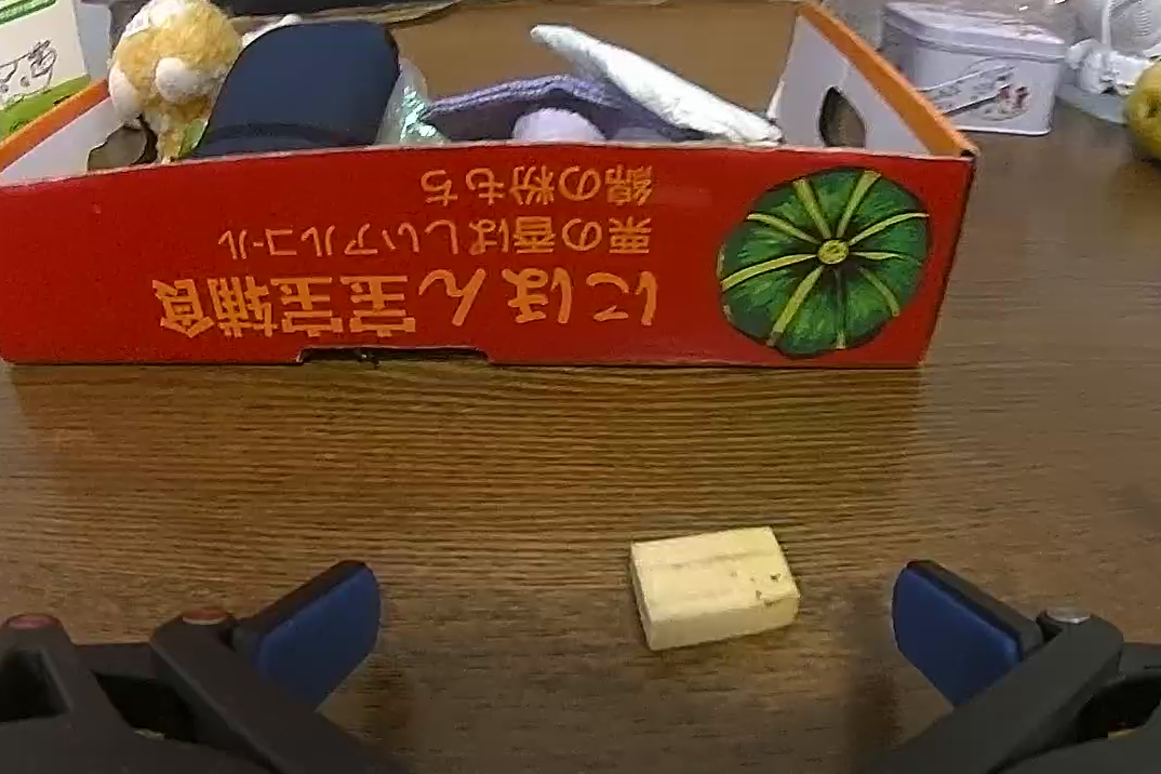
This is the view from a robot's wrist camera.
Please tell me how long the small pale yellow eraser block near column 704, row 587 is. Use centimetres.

3.2 centimetres.

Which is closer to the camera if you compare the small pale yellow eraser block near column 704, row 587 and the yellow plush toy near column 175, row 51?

The small pale yellow eraser block.

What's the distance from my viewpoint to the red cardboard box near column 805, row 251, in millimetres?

209 millimetres.

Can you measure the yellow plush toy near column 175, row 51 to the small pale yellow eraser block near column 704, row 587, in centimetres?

28.1 centimetres.

